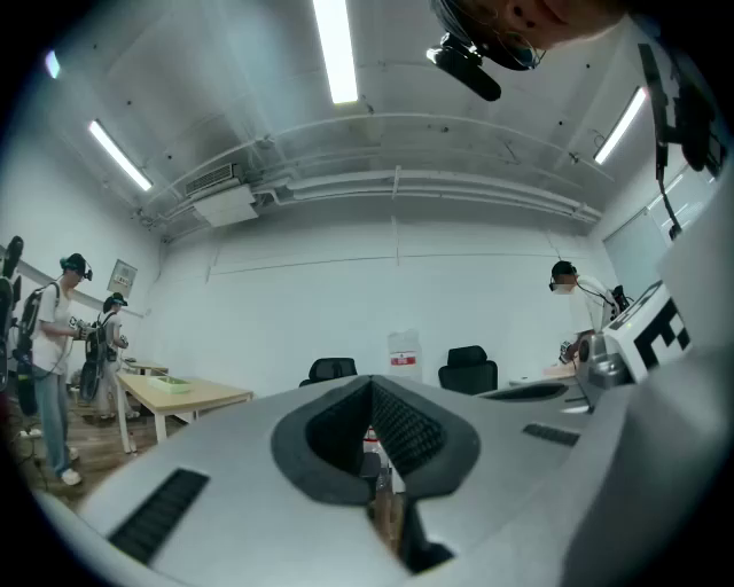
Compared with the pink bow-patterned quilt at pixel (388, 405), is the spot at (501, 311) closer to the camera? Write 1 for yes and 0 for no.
I don't see the pink bow-patterned quilt anywhere in the frame.
